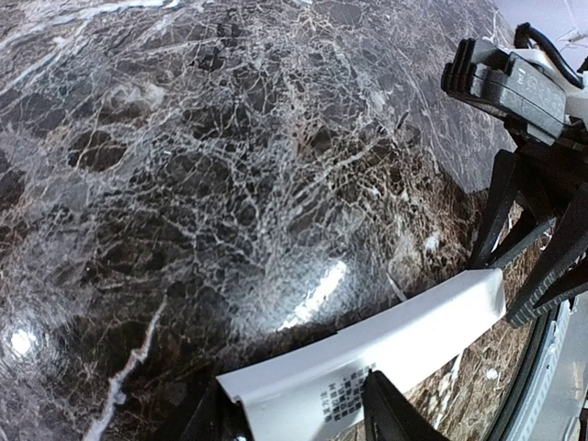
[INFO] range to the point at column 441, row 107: 18.0 cm.
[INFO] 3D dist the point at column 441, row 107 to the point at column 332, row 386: 17.8 cm.
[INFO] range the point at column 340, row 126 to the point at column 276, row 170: 4.1 cm.
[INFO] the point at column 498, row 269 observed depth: 14.3 cm.
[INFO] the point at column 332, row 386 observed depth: 8.9 cm.
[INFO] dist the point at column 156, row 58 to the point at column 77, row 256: 7.7 cm.
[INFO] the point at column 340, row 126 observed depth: 13.7 cm.
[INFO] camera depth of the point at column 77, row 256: 8.3 cm.
